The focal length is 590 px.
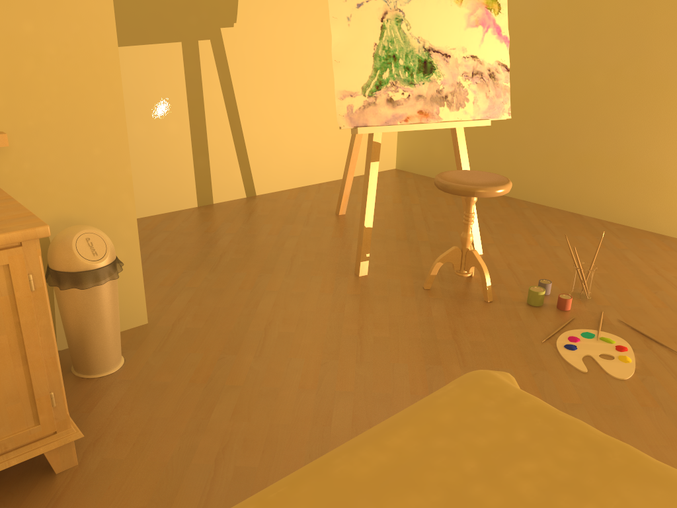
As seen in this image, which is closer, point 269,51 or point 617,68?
point 617,68

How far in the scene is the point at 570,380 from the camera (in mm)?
2131

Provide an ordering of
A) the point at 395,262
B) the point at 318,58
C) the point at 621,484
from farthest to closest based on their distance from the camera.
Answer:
the point at 318,58 → the point at 395,262 → the point at 621,484

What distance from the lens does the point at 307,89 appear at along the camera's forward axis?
441cm

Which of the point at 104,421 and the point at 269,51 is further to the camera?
the point at 269,51

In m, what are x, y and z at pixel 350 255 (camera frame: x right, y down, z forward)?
(0.06, 0.01, 3.25)

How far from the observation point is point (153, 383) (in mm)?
2057

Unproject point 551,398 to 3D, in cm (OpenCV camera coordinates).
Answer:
(73, 50, 202)

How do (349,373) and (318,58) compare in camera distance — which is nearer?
(349,373)

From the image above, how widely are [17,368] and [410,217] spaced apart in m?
2.82

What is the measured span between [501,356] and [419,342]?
12.7 inches

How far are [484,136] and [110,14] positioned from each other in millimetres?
3153

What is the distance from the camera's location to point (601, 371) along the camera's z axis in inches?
86.2

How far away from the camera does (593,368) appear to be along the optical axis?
2.21m

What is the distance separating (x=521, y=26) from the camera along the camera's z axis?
13.5 ft

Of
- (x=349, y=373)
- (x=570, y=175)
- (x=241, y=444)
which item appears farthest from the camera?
(x=570, y=175)

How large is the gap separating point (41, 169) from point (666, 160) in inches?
135

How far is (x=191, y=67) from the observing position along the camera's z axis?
3750 mm

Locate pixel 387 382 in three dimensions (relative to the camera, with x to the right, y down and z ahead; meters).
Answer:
(0.18, 0.46, 2.09)

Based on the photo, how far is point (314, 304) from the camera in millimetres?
2670

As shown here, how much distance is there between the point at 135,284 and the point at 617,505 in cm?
192

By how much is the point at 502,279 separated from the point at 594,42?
6.10ft

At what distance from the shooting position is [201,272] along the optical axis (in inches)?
118
